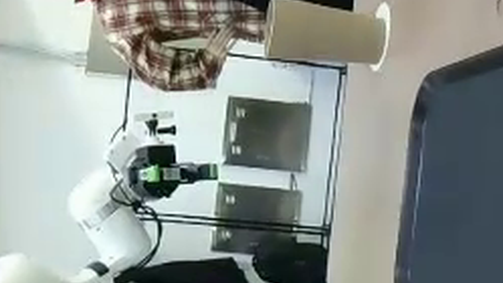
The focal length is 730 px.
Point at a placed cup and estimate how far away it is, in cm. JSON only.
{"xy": [302, 31], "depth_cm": 93.3}
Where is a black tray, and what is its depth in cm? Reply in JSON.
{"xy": [487, 215], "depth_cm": 59.1}
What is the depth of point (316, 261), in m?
4.309
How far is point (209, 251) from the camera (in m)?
4.432
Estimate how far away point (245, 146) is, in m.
4.423
